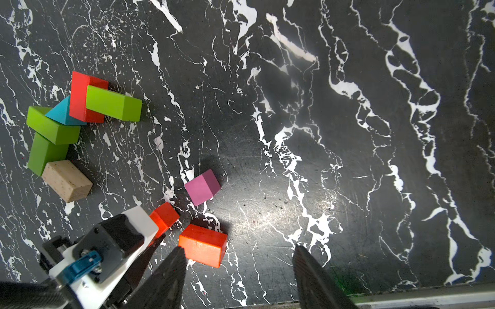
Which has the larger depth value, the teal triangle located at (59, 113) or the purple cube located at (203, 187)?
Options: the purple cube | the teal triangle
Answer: the teal triangle
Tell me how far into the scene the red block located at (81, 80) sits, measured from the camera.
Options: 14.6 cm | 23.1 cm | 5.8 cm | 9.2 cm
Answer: 23.1 cm
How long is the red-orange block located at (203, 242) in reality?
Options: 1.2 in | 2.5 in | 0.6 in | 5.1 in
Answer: 2.5 in
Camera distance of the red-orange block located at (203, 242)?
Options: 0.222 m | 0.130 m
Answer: 0.222 m
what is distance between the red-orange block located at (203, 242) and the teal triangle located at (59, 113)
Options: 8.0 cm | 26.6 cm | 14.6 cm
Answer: 26.6 cm
